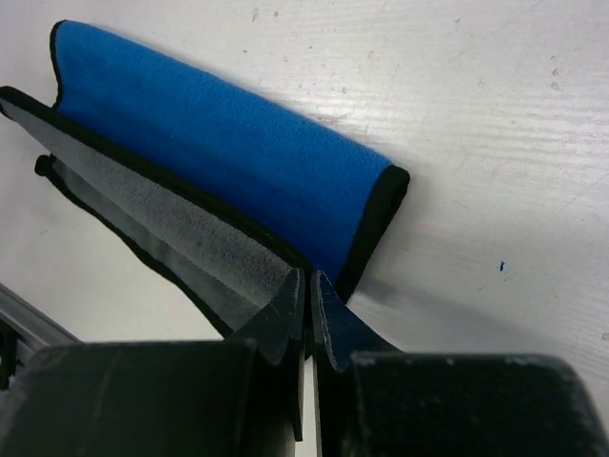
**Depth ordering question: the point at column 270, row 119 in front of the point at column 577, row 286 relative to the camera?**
no

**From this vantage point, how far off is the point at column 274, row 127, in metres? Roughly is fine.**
0.20 metres

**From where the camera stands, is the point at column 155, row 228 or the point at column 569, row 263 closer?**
the point at column 569, row 263

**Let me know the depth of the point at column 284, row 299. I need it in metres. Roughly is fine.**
0.11 metres

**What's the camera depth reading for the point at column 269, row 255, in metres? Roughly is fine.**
0.17 metres

